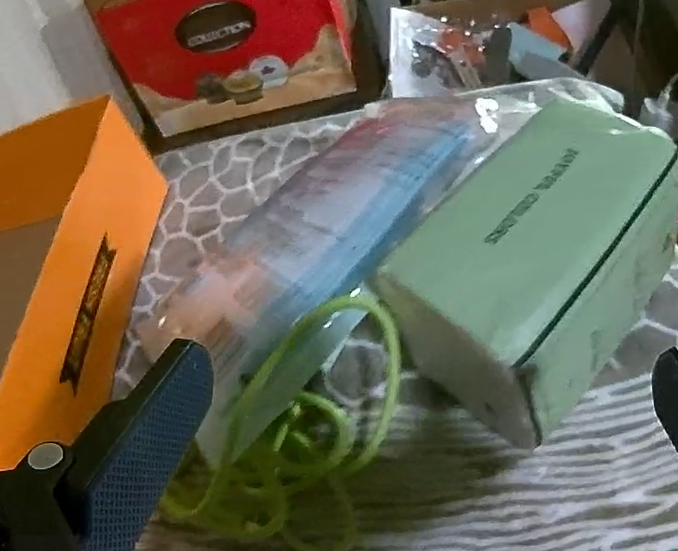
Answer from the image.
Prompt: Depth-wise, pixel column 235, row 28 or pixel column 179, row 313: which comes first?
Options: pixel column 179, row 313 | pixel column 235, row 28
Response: pixel column 179, row 313

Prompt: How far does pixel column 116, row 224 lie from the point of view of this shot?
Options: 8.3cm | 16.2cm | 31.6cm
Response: 31.6cm

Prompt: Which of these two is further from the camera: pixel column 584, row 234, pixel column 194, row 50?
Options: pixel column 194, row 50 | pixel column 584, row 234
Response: pixel column 194, row 50

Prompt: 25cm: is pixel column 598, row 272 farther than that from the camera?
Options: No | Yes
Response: No

